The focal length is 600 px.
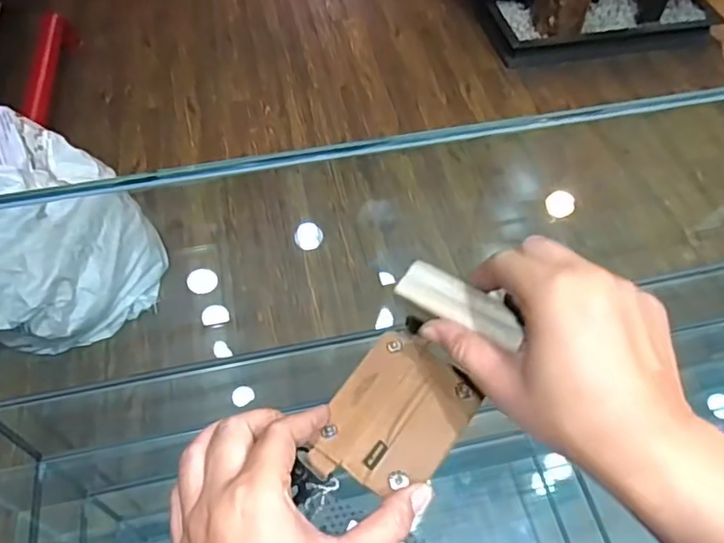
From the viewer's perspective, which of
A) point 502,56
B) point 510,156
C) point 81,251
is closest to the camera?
point 81,251

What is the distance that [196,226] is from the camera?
2.083 meters

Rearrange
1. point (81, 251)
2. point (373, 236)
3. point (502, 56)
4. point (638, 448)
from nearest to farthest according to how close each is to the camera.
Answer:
point (638, 448)
point (81, 251)
point (373, 236)
point (502, 56)

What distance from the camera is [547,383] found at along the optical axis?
1.035ft

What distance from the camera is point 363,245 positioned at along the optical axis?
79.67 inches

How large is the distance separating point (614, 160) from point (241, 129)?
151.8 cm

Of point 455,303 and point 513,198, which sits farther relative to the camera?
point 513,198

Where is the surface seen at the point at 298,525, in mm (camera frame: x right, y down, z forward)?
(-32, 129, 306)

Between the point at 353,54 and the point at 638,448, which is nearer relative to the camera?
the point at 638,448

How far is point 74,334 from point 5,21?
1.462 meters

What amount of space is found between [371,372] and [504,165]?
207.4 cm

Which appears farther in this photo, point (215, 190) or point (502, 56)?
point (502, 56)

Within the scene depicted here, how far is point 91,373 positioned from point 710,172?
2.288 metres

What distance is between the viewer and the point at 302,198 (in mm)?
2188

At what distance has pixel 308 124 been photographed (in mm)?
2427

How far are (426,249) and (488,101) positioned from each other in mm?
908

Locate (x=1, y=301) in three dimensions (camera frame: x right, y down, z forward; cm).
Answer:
(-90.1, 7.5, 150.1)

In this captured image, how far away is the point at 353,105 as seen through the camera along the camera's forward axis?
2.497 m

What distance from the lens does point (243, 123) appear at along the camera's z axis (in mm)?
2457

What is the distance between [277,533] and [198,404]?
1511mm

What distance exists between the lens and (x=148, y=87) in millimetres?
2535

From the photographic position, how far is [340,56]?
9.058 feet

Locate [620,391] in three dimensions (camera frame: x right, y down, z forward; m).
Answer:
(0.130, 0.060, 0.302)
